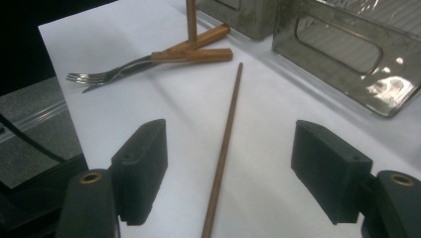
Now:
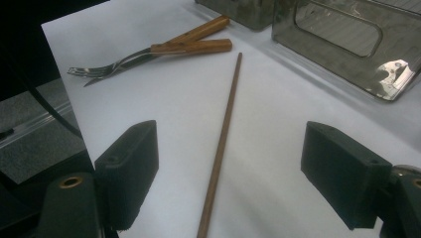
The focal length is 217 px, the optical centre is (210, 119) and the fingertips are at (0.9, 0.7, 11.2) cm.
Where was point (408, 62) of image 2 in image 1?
[406, 80]
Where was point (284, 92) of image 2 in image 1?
[284, 105]
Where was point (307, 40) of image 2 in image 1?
[307, 52]
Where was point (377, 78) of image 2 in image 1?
[376, 94]
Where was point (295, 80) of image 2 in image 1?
[295, 93]
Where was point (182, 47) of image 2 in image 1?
[183, 55]
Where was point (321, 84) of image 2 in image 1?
[321, 98]
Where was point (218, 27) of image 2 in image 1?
[219, 35]
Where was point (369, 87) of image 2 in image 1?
[368, 102]
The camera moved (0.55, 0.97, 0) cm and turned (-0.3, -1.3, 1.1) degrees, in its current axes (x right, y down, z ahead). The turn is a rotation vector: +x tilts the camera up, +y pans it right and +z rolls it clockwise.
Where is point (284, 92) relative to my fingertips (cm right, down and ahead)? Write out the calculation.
Match in image 1: (284, 105)
Lens distortion: small
With the camera's turn undone = (284, 105) rotated by (0.3, 1.3, -1.1) degrees = (289, 102)
Disparity in y = 102 − 92 = 10 px
Pixels from centre = 102 − 119 = -17 px
Depth = (focal length × move down − pixels from centre × move ahead) ÷ disparity = (217 × 0.97 − (-17) × 0) ÷ 10 = (210.49 − 0) ÷ 10 = 210.49 ÷ 10 = 21.0 cm
Right of the camera = (x − centre x) × depth ÷ focal length = (284 − 210) × 21.0 ÷ 217 = 7.2 cm
Down from the camera = (y − centre y) × depth ÷ focal length = (92 − 119) × 21.0 ÷ 217 = -2.6 cm
Offset = (right, down, depth) − fingertips = (7.2, -2.6, 21.0) − (0.9, 0.7, 11.2) = (6.3, -3.3, 9.8) cm
Is that point where the fingertips would close? no
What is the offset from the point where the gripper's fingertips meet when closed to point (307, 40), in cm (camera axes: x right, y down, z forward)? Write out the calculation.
Match in image 1: (307, 52)
Lens distortion: small
With the camera's turn undone = (307, 52) rotated by (0.3, 1.3, -1.1) degrees = (312, 48)
Disparity in y = 48 − 40 = 8 px, too small to triangulate
Depth ≈ 22.5 cm
Right of the camera ≈ 10.2 cm
Down from the camera ≈ -8.3 cm
Offset = (right, down, depth) − fingertips = (10.2, -8.3, 22.5) − (0.9, 0.7, 11.2) = (9.3, -9.0, 11.3) cm
Is that point where the fingertips would close? no
